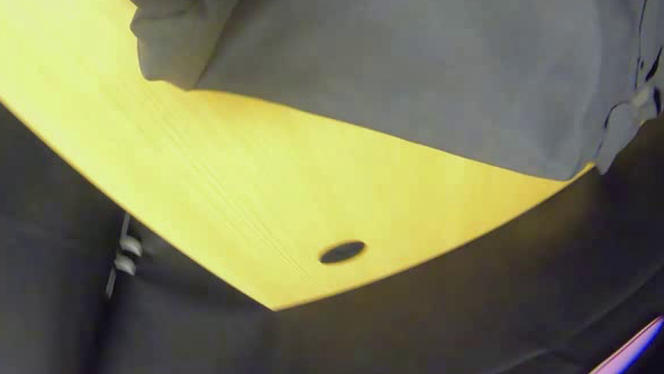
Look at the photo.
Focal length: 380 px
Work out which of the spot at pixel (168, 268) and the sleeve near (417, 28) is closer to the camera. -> the sleeve near (417, 28)
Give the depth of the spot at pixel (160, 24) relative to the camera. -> 12.4 centimeters
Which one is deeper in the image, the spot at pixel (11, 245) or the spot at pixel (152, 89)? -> the spot at pixel (11, 245)
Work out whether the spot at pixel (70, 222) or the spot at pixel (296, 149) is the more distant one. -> the spot at pixel (70, 222)
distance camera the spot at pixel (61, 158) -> 45.8 centimeters
